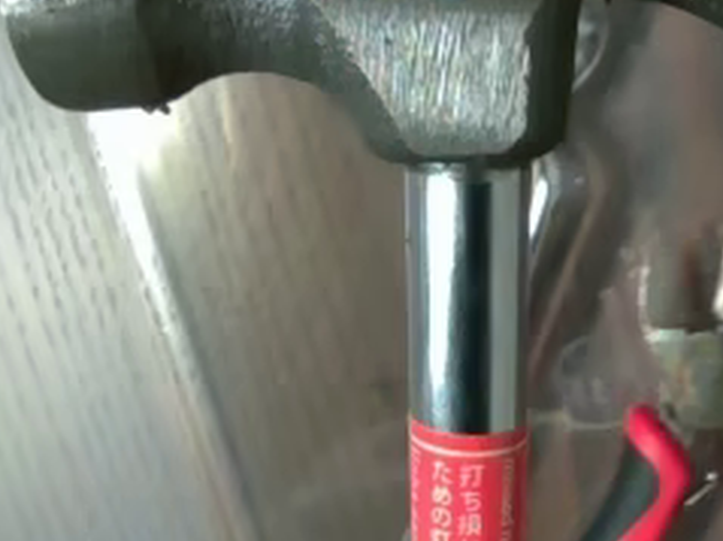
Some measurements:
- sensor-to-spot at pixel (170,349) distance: 18.0 cm
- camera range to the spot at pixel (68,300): 18.5 cm
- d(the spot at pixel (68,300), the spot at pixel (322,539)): 6.4 cm
